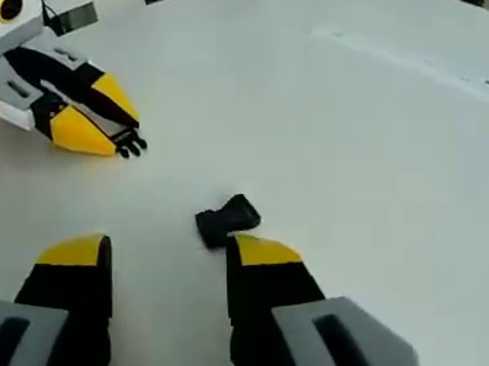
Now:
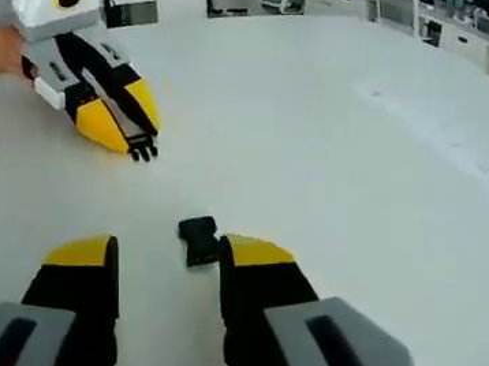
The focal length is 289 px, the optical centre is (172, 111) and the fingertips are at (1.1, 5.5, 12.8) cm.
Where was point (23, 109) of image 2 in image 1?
out of view
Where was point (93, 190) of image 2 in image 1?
[88, 200]
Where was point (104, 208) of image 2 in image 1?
[104, 214]
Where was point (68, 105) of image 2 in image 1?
[39, 122]
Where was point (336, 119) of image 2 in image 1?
[311, 67]
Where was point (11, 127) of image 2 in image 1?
out of view
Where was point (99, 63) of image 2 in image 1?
[57, 69]
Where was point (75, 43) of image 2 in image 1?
[27, 55]
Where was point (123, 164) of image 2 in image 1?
[114, 166]
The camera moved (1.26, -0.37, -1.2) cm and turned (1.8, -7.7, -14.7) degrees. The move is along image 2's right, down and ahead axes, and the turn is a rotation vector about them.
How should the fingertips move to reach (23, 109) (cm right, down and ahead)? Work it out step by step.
In image 1: out of view, so can't triangulate
Depth by eye ≈ 30.1 cm
Right of the camera ≈ -17.1 cm
Down from the camera ≈ -0.2 cm
Offset = (right, down, depth) - fingertips = (-17.1, -0.2, 30.1) - (1.1, 5.5, 12.8) = (-18.2, -5.7, 17.3) cm
Between the fingers? no
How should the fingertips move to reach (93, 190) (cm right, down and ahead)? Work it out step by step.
In image 1: (88, 200)
Lens distortion: too large to triangulate
Depth by eye ≈ 18.9 cm
Right of the camera ≈ -5.4 cm
Down from the camera ≈ 5.5 cm
Offset = (right, down, depth) - fingertips = (-5.4, 5.5, 18.9) - (1.1, 5.5, 12.8) = (-6.5, 0.0, 6.1) cm
Between the fingers? no
